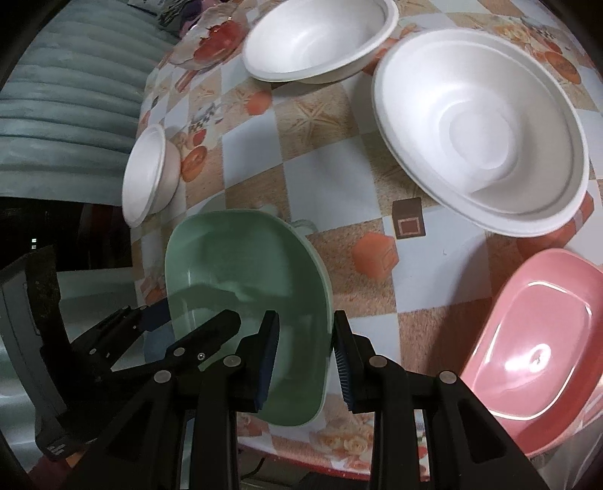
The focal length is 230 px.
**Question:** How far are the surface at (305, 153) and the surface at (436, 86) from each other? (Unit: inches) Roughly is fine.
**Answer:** 5 in

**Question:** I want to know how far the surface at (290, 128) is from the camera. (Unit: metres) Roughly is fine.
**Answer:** 0.20 m

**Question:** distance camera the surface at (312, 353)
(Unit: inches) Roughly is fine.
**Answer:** 6 in

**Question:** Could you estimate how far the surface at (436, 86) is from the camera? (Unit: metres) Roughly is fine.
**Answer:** 0.11 m

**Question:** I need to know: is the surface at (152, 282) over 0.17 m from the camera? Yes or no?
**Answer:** yes

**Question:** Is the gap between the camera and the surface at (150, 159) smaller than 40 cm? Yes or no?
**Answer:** yes

